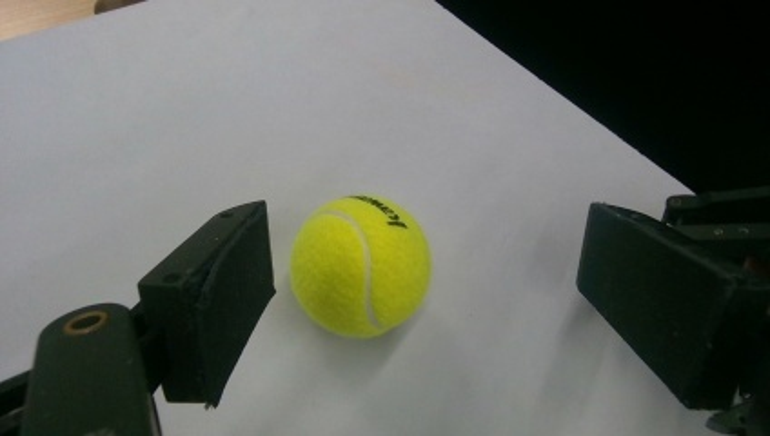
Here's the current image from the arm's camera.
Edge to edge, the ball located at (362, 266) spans 2.4 inches.
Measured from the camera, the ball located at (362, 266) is 6.3 inches away.
